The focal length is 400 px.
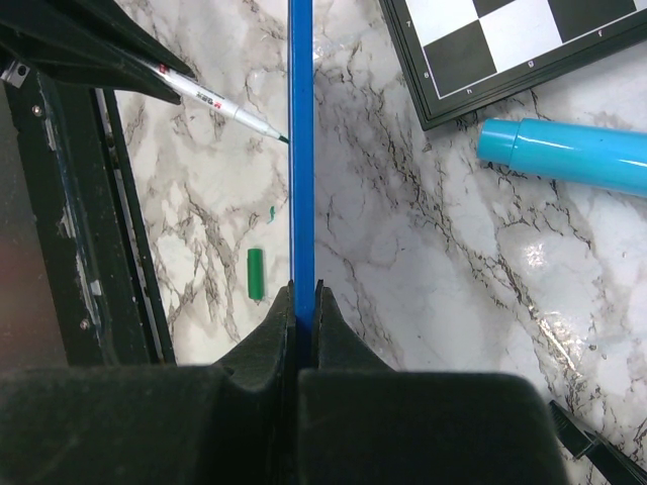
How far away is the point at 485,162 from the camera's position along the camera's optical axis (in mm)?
261

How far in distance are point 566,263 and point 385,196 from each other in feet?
0.41

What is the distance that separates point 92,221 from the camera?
16.23 inches

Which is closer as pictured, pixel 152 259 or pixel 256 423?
pixel 256 423

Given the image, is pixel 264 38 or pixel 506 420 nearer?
pixel 506 420

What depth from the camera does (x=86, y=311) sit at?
0.42 m

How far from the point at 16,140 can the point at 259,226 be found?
33.9 centimetres

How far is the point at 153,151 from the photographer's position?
375mm

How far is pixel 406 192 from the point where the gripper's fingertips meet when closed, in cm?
15.9

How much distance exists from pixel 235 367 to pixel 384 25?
279 mm

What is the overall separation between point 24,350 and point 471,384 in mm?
589

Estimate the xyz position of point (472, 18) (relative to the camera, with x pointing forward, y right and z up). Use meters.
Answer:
(0.239, 0.089, 0.138)

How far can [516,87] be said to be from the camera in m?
0.23

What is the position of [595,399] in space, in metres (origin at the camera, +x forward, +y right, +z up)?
(0.246, 0.169, -0.097)

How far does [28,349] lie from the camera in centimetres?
46.9

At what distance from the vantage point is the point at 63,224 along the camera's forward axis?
428mm

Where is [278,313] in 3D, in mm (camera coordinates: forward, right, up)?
(115, -14, -20)

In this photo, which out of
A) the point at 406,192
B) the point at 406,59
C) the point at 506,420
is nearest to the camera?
the point at 506,420

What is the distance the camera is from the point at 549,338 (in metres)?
0.25

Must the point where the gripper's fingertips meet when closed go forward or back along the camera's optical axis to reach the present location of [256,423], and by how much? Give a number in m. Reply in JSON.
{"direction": "back", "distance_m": 0.097}

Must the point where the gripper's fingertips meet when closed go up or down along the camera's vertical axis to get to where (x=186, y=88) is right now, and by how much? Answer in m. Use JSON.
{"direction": "up", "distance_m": 0.112}

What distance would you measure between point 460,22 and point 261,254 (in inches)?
8.63

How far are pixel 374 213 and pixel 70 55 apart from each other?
0.687 feet

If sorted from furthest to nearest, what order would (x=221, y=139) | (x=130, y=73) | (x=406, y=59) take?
(x=221, y=139) → (x=406, y=59) → (x=130, y=73)

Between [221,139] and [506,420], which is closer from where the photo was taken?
[506,420]

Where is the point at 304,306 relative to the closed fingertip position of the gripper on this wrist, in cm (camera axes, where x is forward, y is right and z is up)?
(-3.2, 0.0, 0.1)

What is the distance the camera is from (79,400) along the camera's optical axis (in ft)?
0.11
